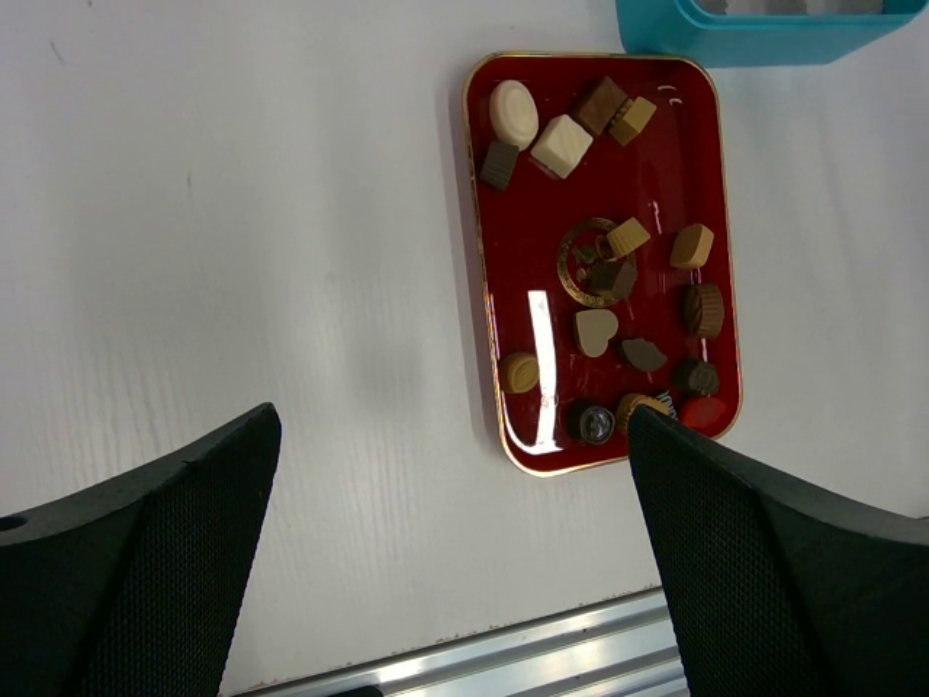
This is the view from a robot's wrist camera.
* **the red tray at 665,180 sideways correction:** right by 5.2 inches
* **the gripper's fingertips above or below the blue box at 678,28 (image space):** below
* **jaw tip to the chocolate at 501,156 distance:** 8.3 inches
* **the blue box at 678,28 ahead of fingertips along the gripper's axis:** 10.2 inches
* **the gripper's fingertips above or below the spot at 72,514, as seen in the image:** above
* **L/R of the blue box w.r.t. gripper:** right
